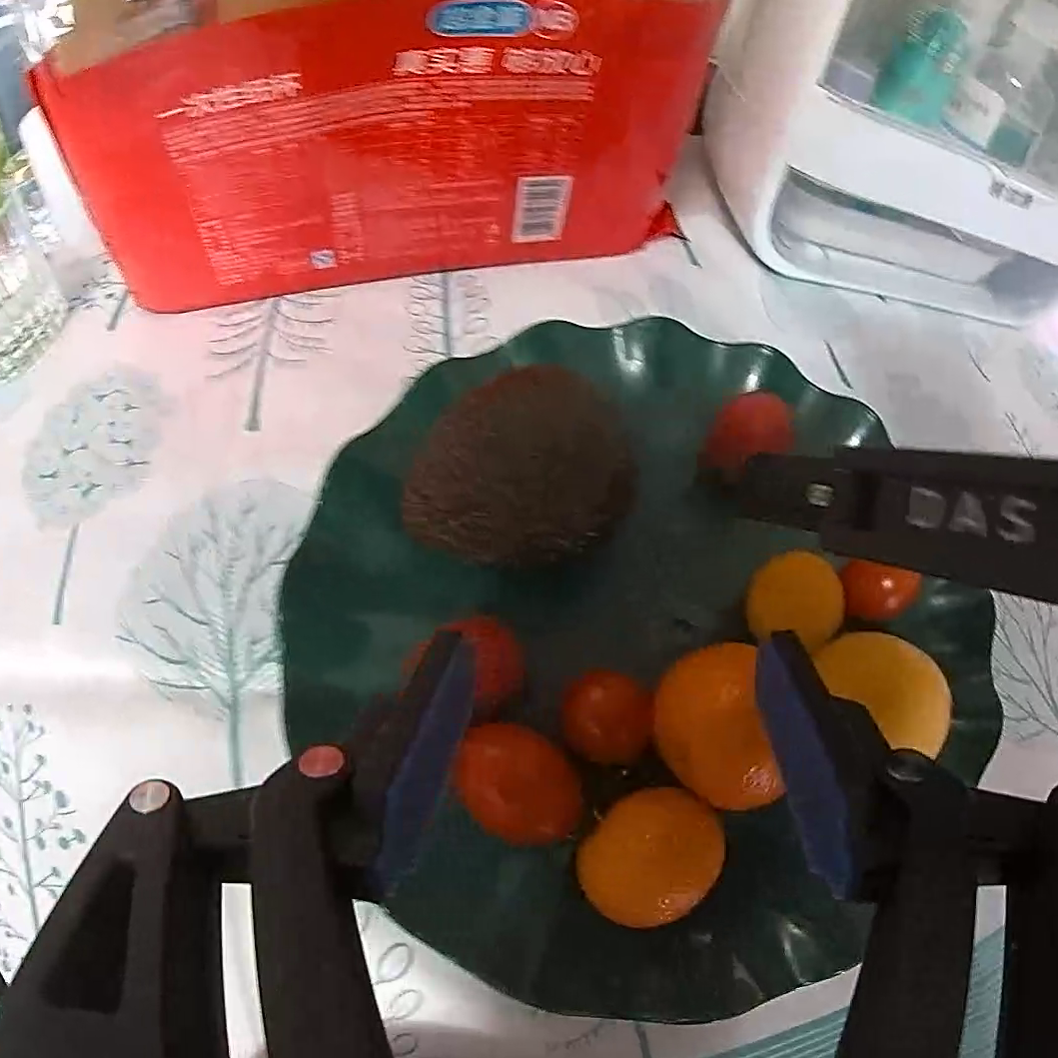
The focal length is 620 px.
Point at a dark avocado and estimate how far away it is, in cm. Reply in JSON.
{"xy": [516, 468], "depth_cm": 16.6}
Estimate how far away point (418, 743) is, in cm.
8.6
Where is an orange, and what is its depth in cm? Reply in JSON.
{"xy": [710, 735], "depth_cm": 14.5}
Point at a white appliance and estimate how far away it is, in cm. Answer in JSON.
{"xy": [929, 143], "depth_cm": 21.9}
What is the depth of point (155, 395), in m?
0.217
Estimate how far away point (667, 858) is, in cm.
13.1
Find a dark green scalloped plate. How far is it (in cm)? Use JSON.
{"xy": [351, 512], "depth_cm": 18.4}
